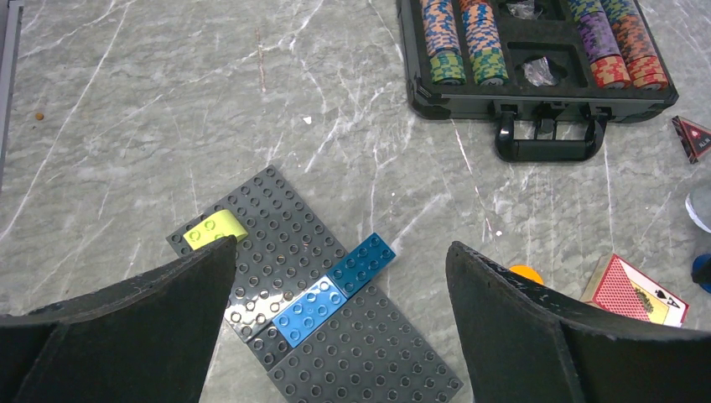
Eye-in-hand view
Is point [487, 339] further back in the scene than the case handle seen at [546, 143]?
(A) No
(B) Yes
=> A
What is the true 3D distance from the red triangle seen at [694, 138] to the case handle seen at [546, 143]?
(A) 9 in
(B) 14 in
(C) 32 in
(D) 21 in
=> A
I need the actual distance from point [30, 185] to point [452, 132], not the on-screen one.
(A) 7 in
(B) 11 in
(C) 19 in
=> C
Tell me the distance from the viewpoint to the red triangle seen at [694, 138].
(A) 19 in
(B) 9 in
=> A
Point [30, 185] — depth?
(A) 15 in
(B) 9 in
(C) 41 in
(D) 25 in
=> A
